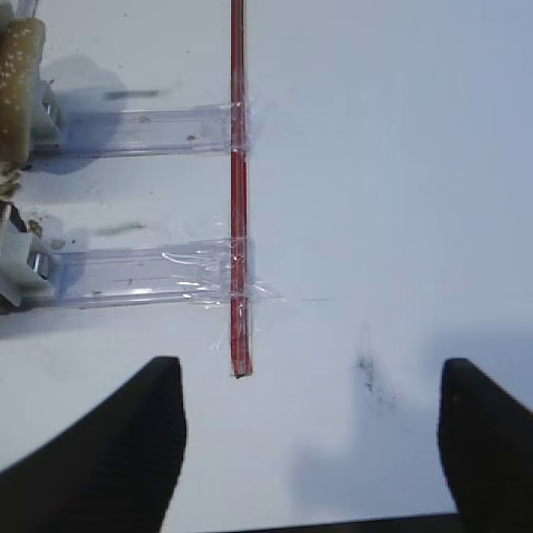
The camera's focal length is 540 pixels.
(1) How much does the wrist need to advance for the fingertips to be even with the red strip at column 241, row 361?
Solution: Approximately 163 millimeters.
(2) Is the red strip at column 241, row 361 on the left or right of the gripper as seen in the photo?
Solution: Left.
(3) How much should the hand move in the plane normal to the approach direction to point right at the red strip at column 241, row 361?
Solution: Left 39 millimeters and down 97 millimeters.
